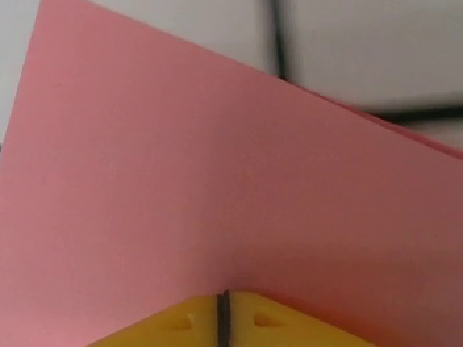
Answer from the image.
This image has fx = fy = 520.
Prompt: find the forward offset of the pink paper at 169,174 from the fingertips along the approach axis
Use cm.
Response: 1.5 cm

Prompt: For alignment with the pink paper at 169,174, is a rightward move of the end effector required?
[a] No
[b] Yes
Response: a

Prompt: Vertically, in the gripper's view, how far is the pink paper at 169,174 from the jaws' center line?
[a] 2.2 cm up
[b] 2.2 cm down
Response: a

